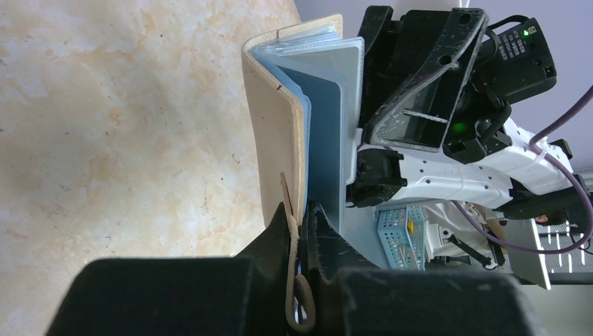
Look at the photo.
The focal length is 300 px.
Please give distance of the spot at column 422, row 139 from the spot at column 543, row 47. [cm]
13.8 centimetres

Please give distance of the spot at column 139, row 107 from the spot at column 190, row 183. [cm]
8.7 centimetres

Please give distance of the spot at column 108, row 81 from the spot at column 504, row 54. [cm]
34.3 centimetres

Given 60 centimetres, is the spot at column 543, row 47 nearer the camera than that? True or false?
True

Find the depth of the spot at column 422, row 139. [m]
0.226 metres

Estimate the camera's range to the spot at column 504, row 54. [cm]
26.4 centimetres

